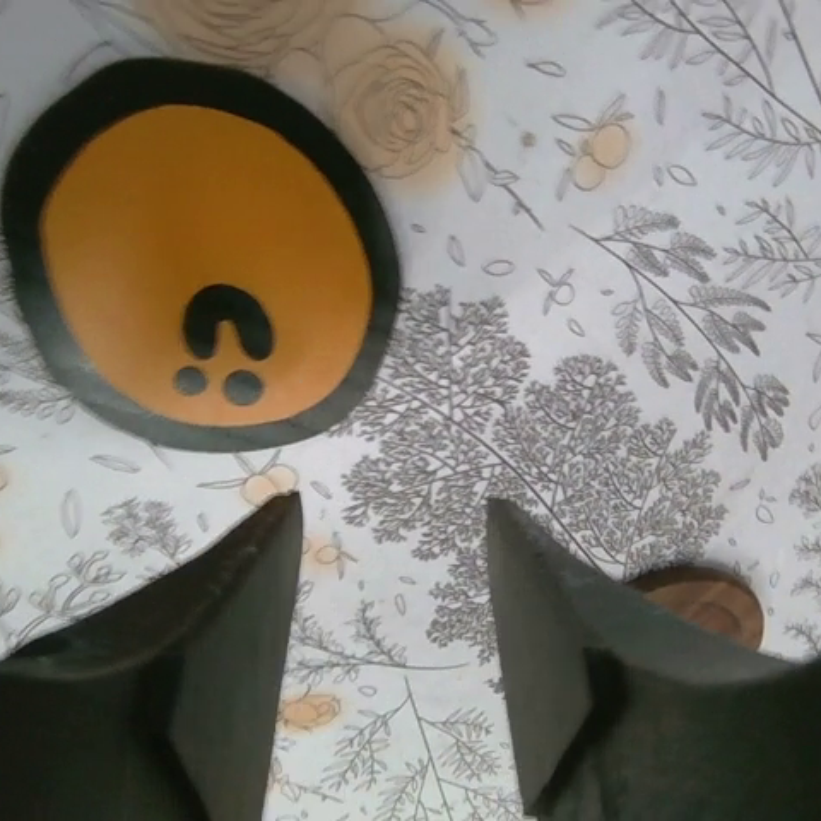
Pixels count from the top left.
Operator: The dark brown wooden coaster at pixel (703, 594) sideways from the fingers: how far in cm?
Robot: 10.7 centimetres to the right
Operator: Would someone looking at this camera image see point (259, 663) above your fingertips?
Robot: No
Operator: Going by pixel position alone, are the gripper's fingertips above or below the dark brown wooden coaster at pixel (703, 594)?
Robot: Above
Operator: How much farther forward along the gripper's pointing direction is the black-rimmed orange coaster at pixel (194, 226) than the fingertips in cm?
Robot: Approximately 4.8 centimetres
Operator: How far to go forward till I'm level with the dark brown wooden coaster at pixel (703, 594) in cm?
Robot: Approximately 3.5 centimetres
